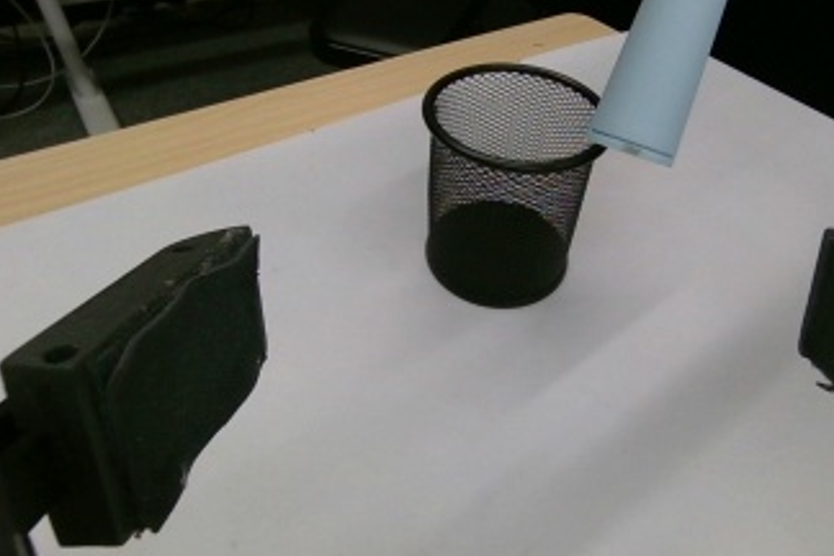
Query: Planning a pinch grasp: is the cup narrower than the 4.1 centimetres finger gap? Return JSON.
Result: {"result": false}
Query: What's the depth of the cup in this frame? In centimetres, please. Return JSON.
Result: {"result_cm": 24.3}
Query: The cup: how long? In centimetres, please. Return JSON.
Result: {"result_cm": 12.7}
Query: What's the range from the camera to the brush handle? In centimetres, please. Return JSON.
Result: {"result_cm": 17.0}
